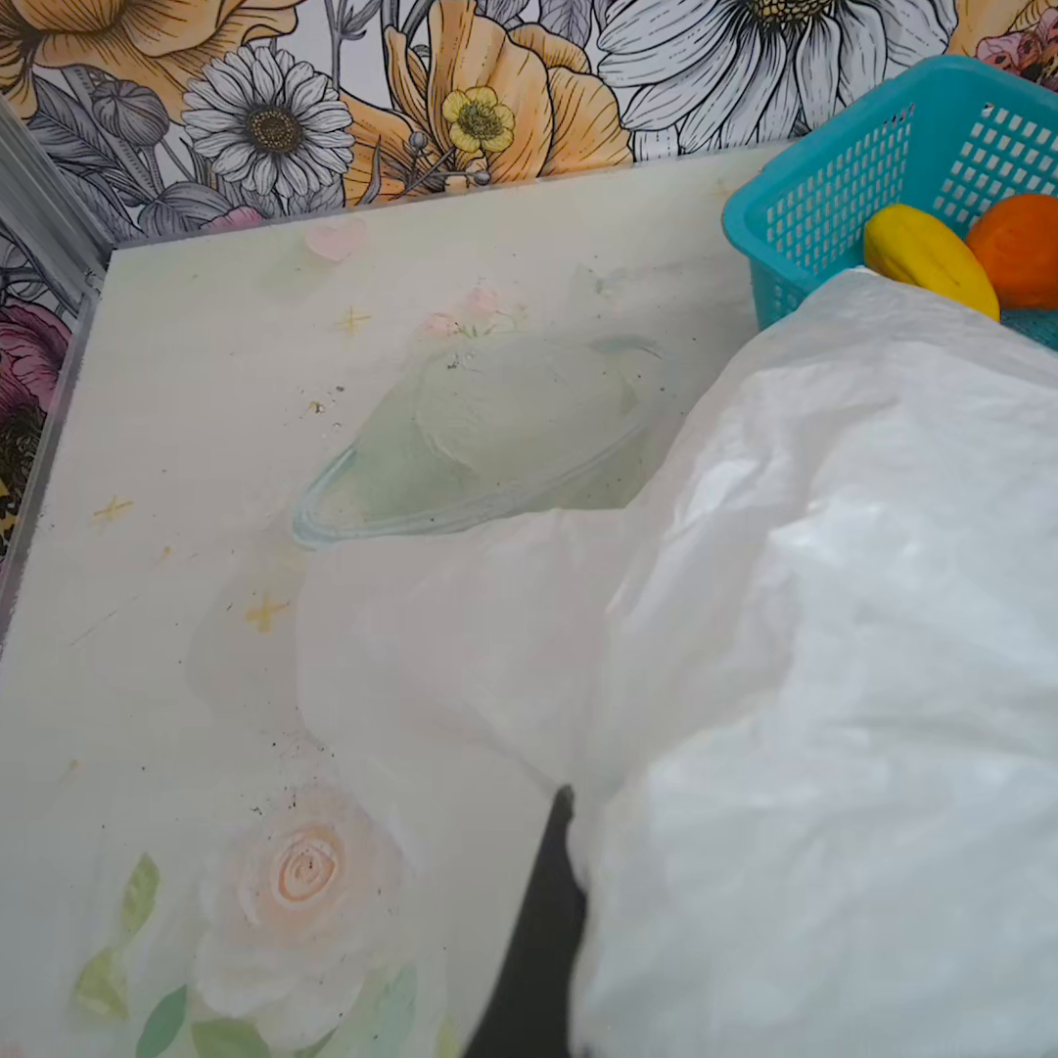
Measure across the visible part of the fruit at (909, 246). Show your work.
Physical size ≈ 8.7 cm
Opposite edges: (865, 229), (987, 277)
Apparent size = √((987 − 865)² + (277 − 229)²) = 131 px
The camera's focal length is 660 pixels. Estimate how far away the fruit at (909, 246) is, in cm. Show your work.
Distance = focal length × physical size ÷ apparent size = 660 × 8.7 ÷ 131 = 43.8 cm
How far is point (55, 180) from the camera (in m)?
0.535
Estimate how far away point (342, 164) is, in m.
0.580
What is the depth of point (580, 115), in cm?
58.5
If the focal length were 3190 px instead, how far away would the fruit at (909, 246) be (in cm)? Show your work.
Distance = focal length × physical size ÷ apparent size = 3190 × 8.7 ÷ 131 = 211.9 cm
